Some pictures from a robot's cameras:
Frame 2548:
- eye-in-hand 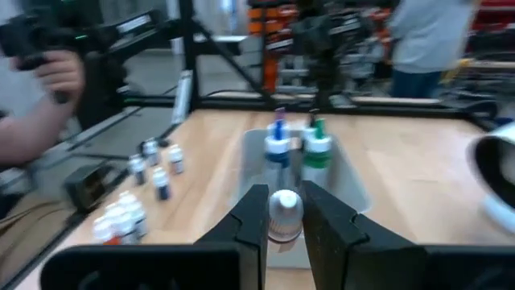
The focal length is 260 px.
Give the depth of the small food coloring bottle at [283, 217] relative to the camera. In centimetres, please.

9.7 centimetres

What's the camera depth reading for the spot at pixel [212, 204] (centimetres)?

36.9 centimetres

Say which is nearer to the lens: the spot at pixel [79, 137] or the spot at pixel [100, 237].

the spot at pixel [100, 237]

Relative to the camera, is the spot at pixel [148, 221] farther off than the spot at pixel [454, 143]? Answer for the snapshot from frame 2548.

no

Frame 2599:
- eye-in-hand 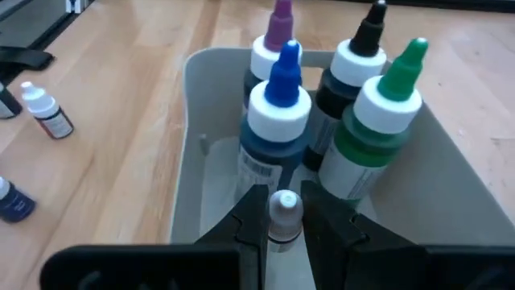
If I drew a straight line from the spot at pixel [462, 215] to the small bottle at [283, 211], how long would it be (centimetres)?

8.5 centimetres

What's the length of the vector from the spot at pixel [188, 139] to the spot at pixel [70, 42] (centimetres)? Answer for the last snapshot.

26.2 centimetres

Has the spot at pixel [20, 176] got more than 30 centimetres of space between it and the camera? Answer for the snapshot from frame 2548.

yes

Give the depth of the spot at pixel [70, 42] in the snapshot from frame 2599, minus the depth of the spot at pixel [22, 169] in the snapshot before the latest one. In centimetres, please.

-32.9 centimetres

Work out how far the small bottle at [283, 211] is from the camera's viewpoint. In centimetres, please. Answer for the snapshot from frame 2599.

9.7 centimetres

